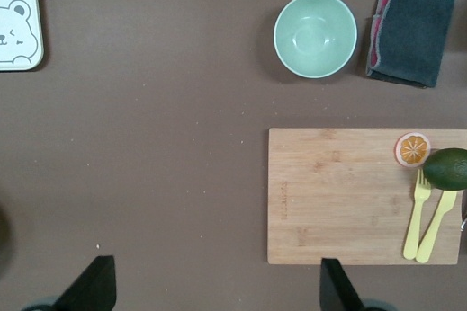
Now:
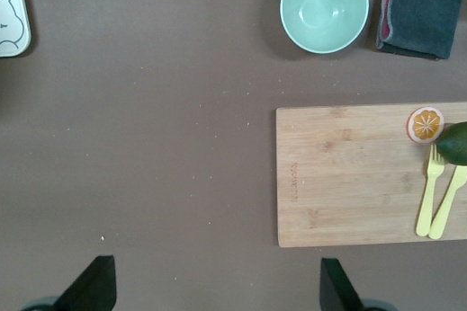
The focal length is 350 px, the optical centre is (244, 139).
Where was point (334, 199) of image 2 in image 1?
[322, 218]
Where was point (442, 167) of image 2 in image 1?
[428, 192]
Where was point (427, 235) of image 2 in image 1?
[414, 259]
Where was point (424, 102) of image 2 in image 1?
[411, 127]
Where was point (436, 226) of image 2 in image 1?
[423, 250]
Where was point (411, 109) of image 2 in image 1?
[399, 134]
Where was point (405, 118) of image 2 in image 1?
[392, 142]
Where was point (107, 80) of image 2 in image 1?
[111, 95]
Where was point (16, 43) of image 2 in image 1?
[30, 58]
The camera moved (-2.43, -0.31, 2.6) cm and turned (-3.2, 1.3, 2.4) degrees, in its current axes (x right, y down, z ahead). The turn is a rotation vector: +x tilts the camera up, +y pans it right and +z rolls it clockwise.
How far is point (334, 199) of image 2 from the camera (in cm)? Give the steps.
Match in image 1: (322, 218)
Lens distortion: small
With the camera's turn undone = (322, 218) rotated by (3.2, -1.3, -2.4) degrees = (316, 194)
Shift in x = 316 - 334 = -18 px
Pixels from centre = 316 - 244 = 72 px
Depth = (focal length × move right - pixels from centre × move ahead) / shift = (350 × (-2.43) - 72 × 2.6) / (-18) = (-850.5 - 187.2) / (-18) = -1037.7 / (-18) = 57.7 cm
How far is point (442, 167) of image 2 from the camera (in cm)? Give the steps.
Match in image 1: (428, 192)
Lens distortion: small
With the camera's turn undone = (428, 192) rotated by (3.2, -1.3, -2.4) degrees = (418, 164)
Shift in x = 418 - 442 = -24 px
Pixels from centre = 418 - 244 = 174 px
Depth = (focal length × move right - pixels from centre × move ahead) / shift = (350 × (-2.43) - 174 × 2.6) / (-24) = (-850.5 - 452.4) / (-24) = -1302.9 / (-24) = 54.3 cm
